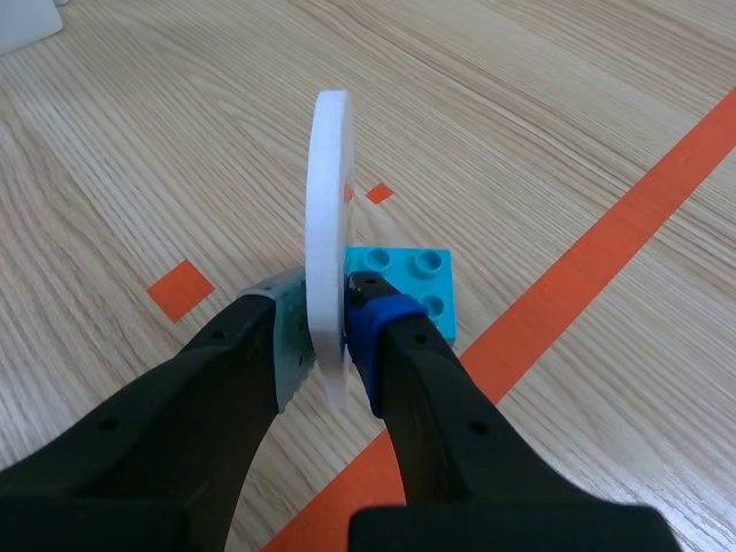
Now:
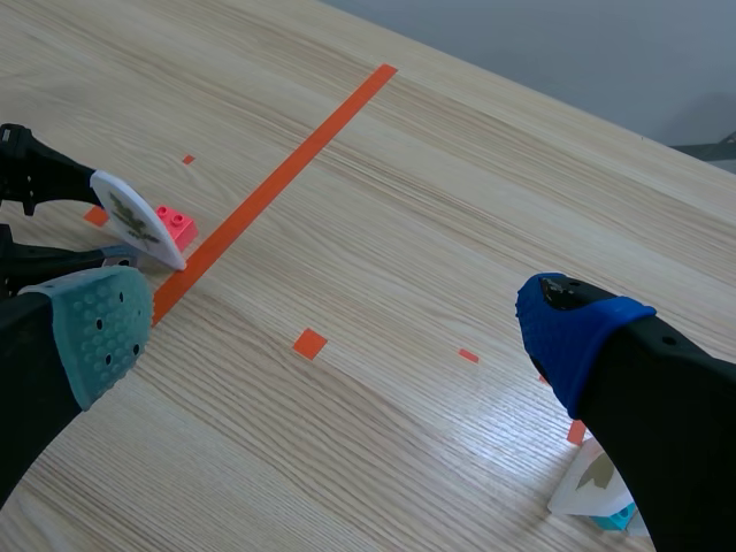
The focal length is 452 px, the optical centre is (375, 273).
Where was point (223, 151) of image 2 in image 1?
[457, 188]
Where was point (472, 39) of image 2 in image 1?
out of view
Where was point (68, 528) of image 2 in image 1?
out of view
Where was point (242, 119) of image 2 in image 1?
[494, 126]
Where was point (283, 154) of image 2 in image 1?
[584, 216]
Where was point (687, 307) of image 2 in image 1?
out of view
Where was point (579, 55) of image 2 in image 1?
out of view
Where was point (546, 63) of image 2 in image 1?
out of view
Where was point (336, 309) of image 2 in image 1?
out of view
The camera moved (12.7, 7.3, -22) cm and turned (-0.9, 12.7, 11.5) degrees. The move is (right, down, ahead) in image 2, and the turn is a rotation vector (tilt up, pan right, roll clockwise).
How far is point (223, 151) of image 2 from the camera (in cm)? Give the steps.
Match in image 1: (457, 188)
Lens distortion: small
With the camera's turn undone = (457, 188) rotated by (0.9, -12.7, -11.5) degrees = (338, 177)
Shift in x = 338 − 223 = 115 px
Pixels from centre = 338 − 375 = -37 px
Depth = (focal length × move right − pixels from centre × move ahead) / shift = (452 × 12.7 − (-37) × (-22)) / 115 = (5740.4 − 814) / 115 = 4926.4 / 115 = 42.8 cm
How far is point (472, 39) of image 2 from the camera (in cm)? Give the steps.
Match in image 1: out of view, so can't triangulate
Depth by eye ≈ 103.6 cm
